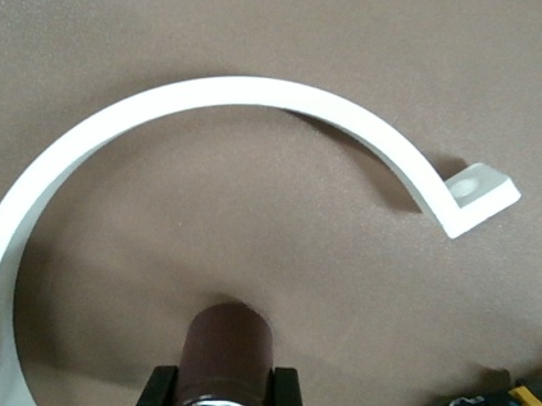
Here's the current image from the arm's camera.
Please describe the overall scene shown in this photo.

A large white curved part with a flat, angled tab at one end lies on a plain brownish surface. At the bottom edge, a dark brown cylindrical item is visible between two black pieces. A small portion of a black and yellow item appears in the lower right corner.

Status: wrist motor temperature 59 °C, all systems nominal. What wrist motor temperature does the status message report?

59 °C

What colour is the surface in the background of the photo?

Brownish tan

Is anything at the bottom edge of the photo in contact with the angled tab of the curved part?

No, nothing at the bottom edge is touching the angled tab.

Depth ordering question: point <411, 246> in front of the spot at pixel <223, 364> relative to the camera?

No.

